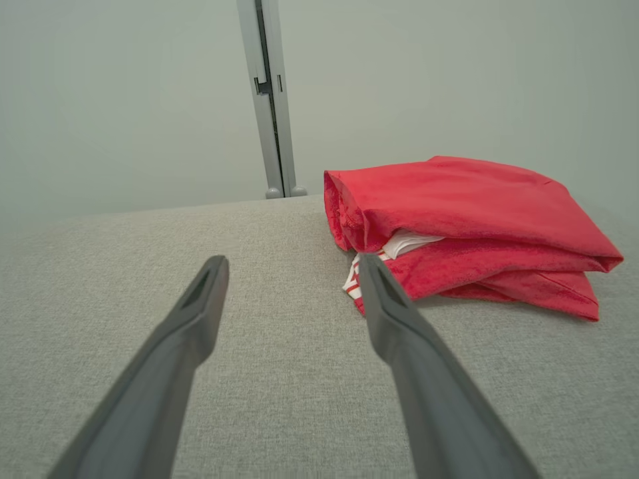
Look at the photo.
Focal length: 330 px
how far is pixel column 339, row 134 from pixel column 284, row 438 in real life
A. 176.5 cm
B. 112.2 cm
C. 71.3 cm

C. 71.3 cm

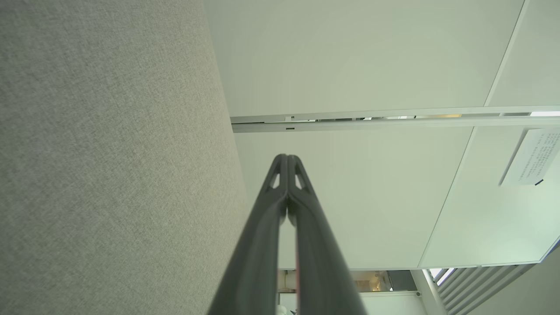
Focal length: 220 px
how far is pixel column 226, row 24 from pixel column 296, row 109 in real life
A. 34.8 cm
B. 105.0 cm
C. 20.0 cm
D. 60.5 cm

A. 34.8 cm

